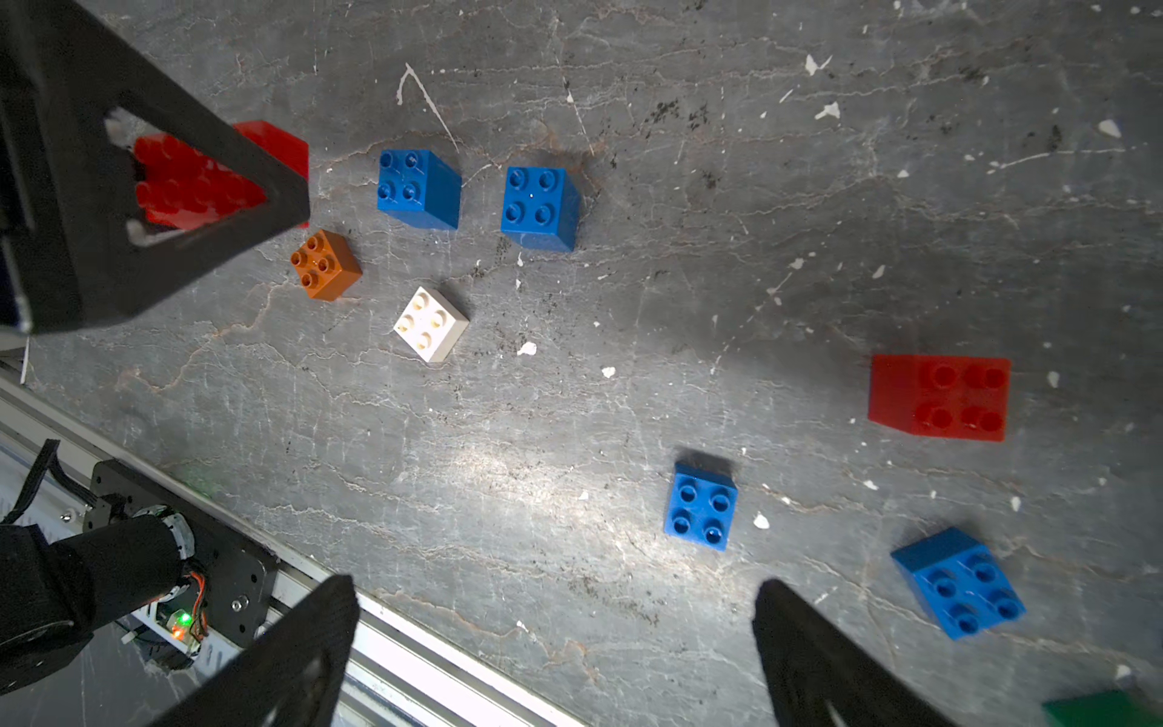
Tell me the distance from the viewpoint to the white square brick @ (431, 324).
about 9.7 inches
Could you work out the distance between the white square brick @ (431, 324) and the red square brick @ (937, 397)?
about 9.8 inches
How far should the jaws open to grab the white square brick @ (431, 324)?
about 1.4 inches
